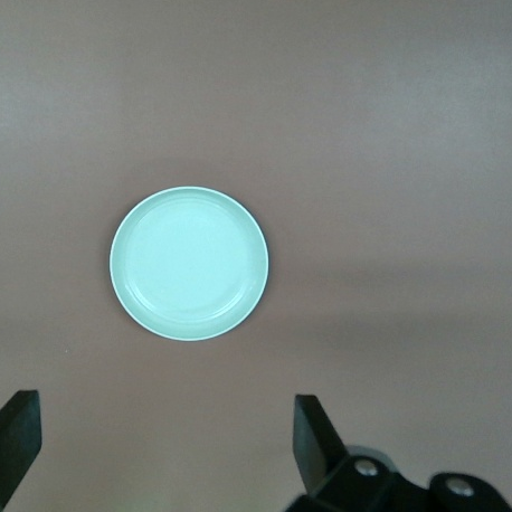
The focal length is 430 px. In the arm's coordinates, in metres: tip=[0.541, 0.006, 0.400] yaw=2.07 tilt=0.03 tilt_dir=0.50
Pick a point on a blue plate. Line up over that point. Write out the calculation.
Blue plate: at (188, 255)
Going straight down, the gripper lands at: (188, 245)
Gap right in the image ~ 0.000 m
Gap up in the image ~ -0.014 m
Image right, in the arm's axes = (cos(yaw), sin(yaw)) = (cos(2.07), sin(2.07)) = (-0.479, 0.878)
Image up, in the arm's axes = (-sin(yaw), cos(yaw)) = (-0.878, -0.479)
Move = gap right * image right + gap up * image up = 0.000 * (-0.479, 0.878) + (-0.014) * (-0.878, -0.479) = (0.012, 0.007) m
New position = tip + move = (0.541, 0.006) + (0.012, 0.007) = (0.553, 0.013) m
Length of the move = sqrt(0.012**2 + 0.007**2) = 0.014 m
Lined up before moving (within 0.02 m)? 0.014 < 0.02, so yes
